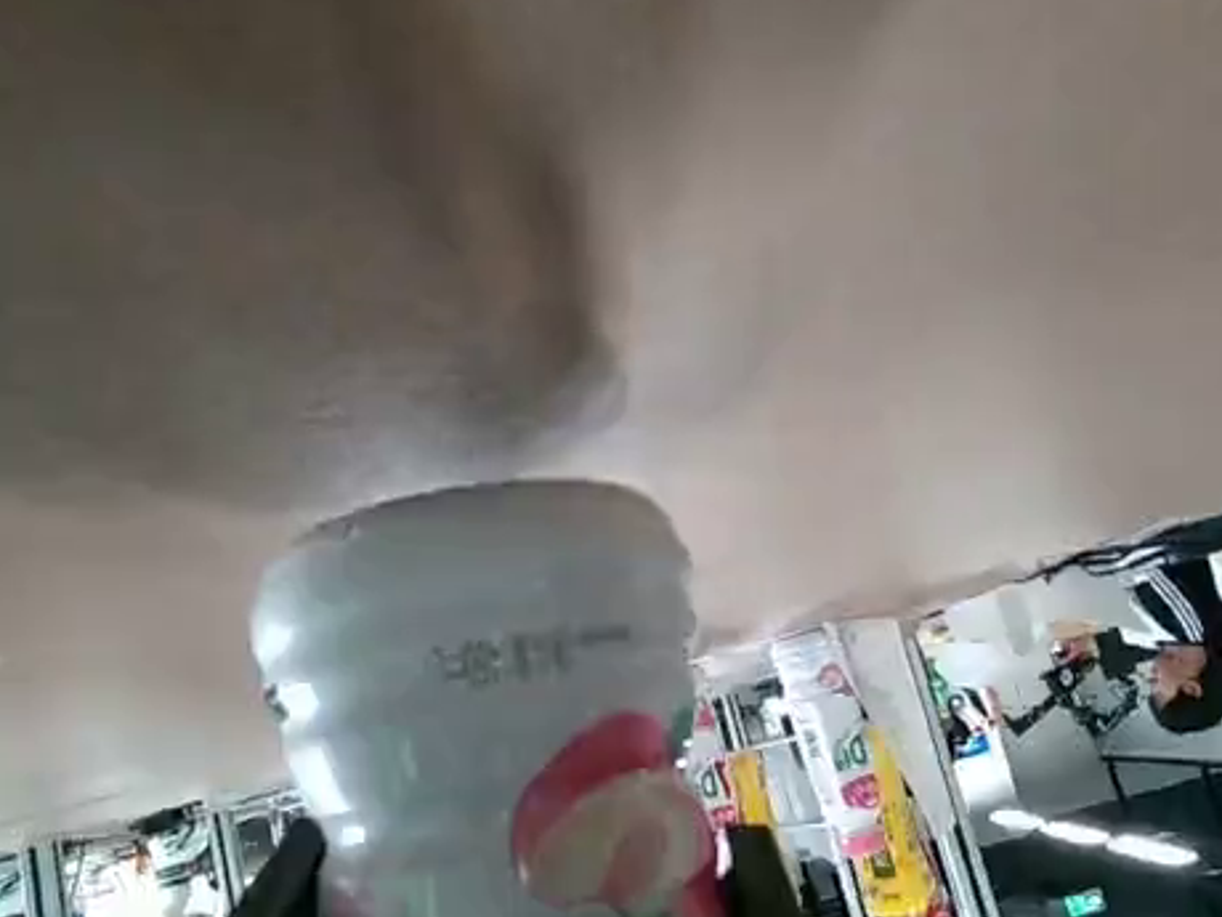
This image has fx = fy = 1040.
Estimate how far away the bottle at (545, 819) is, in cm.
11.8
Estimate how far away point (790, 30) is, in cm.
7.5
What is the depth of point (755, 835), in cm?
13.6
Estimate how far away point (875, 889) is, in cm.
92.3
